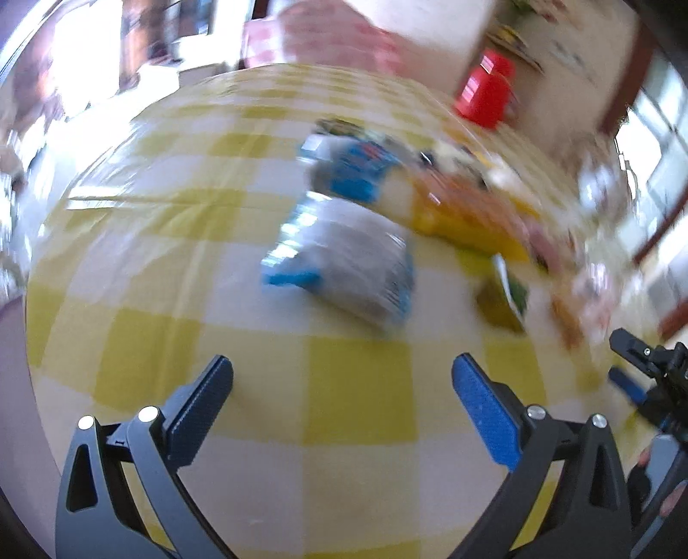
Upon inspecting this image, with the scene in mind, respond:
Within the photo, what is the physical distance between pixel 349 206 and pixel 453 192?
3.69 inches

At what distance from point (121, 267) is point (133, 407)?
9.1 centimetres

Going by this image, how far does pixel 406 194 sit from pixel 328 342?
0.17 meters

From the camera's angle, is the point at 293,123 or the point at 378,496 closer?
the point at 378,496

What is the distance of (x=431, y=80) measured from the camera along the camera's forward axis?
1000mm

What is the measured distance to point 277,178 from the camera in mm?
206

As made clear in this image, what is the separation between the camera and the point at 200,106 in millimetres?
290

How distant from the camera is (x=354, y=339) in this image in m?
0.14

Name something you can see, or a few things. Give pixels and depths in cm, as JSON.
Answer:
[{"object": "blue packet", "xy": [356, 168], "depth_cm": 17.4}, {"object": "yellow-and-white checked tablecloth", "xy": [353, 387], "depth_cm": 12.4}, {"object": "orange-yellow packet", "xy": [468, 219], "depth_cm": 18.5}]

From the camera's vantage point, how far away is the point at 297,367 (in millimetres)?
124

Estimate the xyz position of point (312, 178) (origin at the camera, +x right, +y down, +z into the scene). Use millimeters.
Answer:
(-23, -79, 187)

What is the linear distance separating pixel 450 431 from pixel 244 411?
0.347 feet

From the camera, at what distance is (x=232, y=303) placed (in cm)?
13.5

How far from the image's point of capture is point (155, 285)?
0.420 feet

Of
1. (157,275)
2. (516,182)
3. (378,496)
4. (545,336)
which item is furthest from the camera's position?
(516,182)

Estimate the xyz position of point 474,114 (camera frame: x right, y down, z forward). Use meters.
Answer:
(0.356, -0.459, 0.547)

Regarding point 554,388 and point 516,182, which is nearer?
point 554,388

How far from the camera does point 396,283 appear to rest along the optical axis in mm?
137
